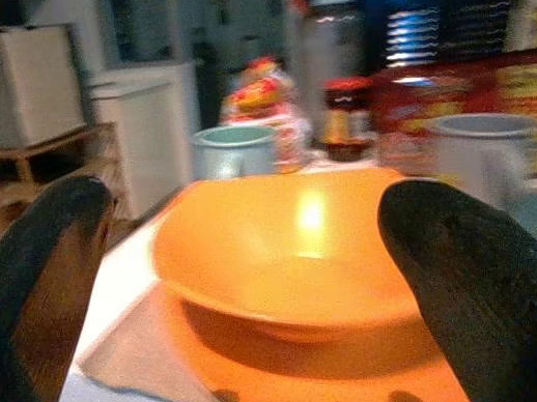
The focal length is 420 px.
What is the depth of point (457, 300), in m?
0.074
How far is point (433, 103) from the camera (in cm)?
44.7
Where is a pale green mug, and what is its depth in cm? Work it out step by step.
Position in the image: (235, 149)
Edges: (196, 154), (274, 150)
Size in pixels = √((274 - 196)² + (154 - 150)²) = 78 px
Physical size ≈ 7.8 cm
Depth = focal length · physical size / size in pixels = 420 · 7.8 / 78 = 42.0 cm
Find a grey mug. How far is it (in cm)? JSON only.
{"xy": [480, 154], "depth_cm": 33.7}
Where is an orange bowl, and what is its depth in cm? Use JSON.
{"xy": [294, 247], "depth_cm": 30.3}
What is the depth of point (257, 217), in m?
0.314
